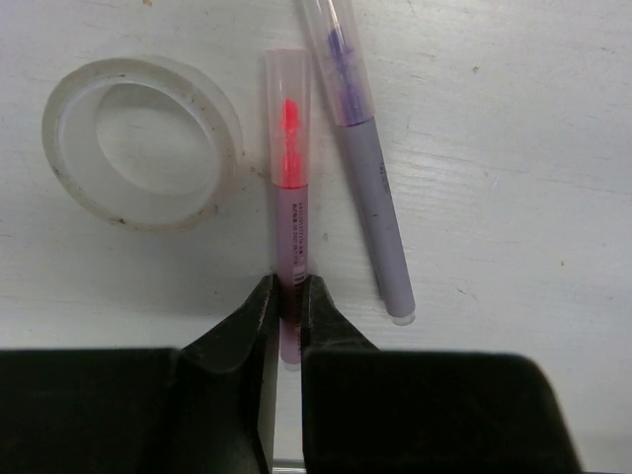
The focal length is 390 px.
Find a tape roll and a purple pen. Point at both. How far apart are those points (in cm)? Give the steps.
Tape roll: at (139, 143), depth ≈ 12.3 cm
Purple pen: at (364, 168), depth ≈ 12.5 cm
Offset across the image ≈ 7.2 cm
Depth offset = 12.5 - 12.3 = 0.2 cm
Total distance = sqrt(offset across the image^2 + depth offset^2) = sqrt(7.2^2 + 0.2^2) = 7.2 cm
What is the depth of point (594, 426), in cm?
20.5
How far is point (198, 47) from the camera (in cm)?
11.1
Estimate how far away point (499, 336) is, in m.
0.170
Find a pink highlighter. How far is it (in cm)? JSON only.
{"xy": [291, 189], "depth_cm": 12.4}
